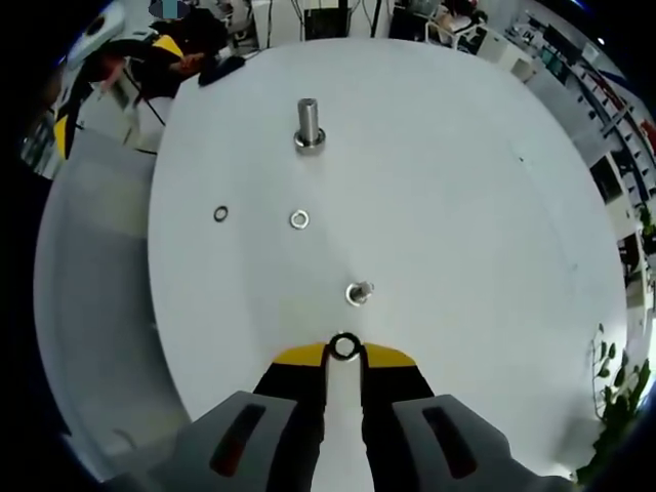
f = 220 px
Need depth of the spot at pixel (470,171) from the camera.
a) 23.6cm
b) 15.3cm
a
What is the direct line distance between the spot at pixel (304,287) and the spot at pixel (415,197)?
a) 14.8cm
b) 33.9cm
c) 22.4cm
a
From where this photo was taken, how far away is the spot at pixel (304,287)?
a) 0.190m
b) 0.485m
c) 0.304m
a
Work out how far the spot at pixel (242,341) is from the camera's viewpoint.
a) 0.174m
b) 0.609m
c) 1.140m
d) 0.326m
a
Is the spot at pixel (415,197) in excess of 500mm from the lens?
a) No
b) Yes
a
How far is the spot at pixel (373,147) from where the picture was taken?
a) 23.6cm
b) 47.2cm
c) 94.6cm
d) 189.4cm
a
